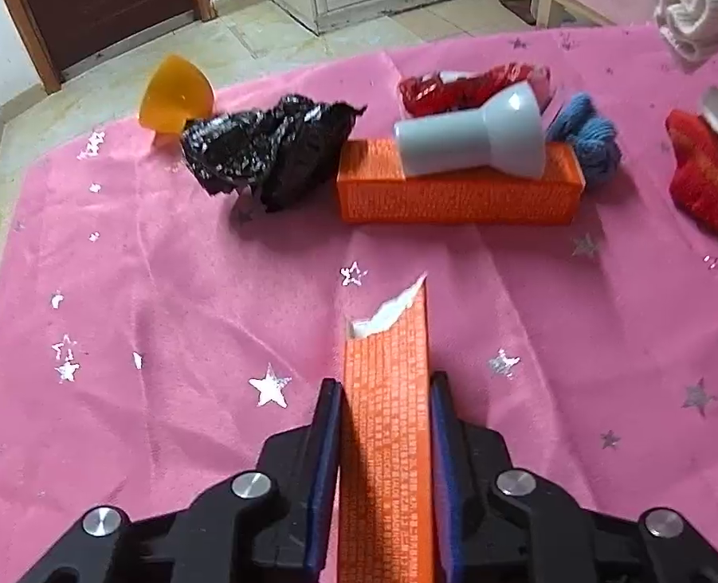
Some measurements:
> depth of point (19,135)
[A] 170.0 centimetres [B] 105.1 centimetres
A
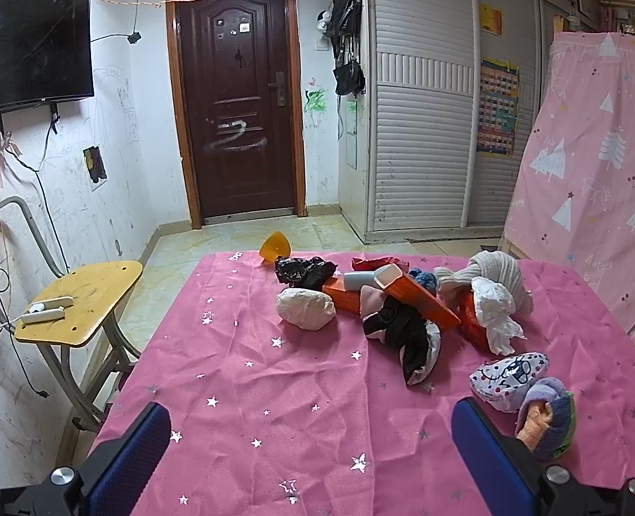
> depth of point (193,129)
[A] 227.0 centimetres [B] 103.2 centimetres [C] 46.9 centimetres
A
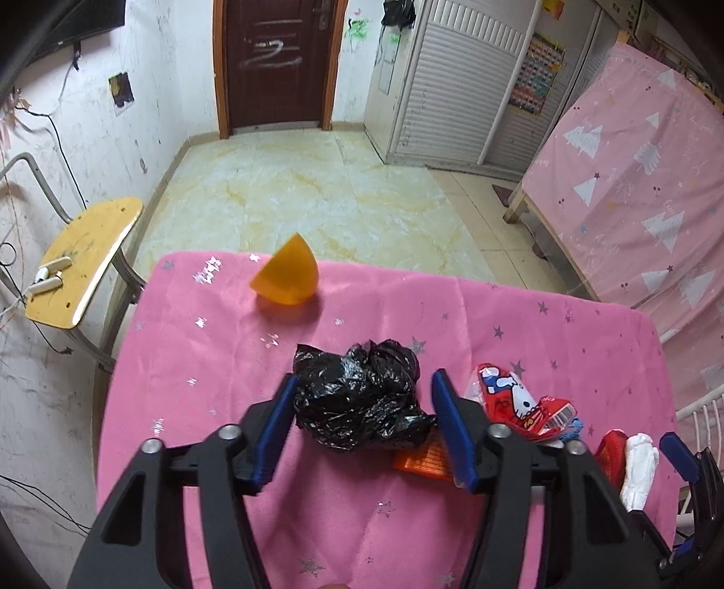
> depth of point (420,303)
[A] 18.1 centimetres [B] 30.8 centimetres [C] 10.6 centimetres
A
